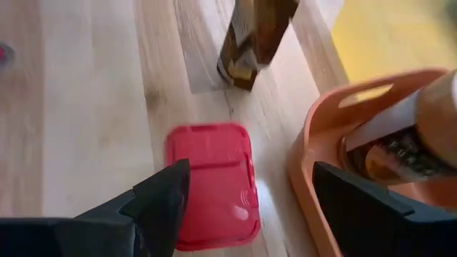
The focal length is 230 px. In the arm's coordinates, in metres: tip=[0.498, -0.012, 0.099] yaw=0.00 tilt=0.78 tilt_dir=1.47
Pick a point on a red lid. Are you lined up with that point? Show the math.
Red lid: pixel (221, 220)
Spot straight below the gripper: (248, 176)
Gap right in the picture ≈ -0.013 m
Gap up in the picture ≈ -0.022 m
Picture right, in the arm's axes = (cos(yaw), sin(yaw)) = (cos(0.00), sin(0.00)) = (1.000, 0.000)
Picture up, in the arm's axes = (-sin(yaw), cos(yaw)) = (0.000, 1.000)
Move = gap right * picture right + gap up * picture up = -0.013 * (1.000, 0.000) + (-0.022) * (0.000, 1.000) = (-0.013, -0.022) m
Goal = tip + move = (0.498, -0.012) + (-0.013, -0.022) = (0.485, -0.034) m
Distance to move = sqrt((-0.013)^2 + (-0.022)^2) = 0.026 m
Lined up (within 0.02 m)? 0.026 >= 0.02, so no
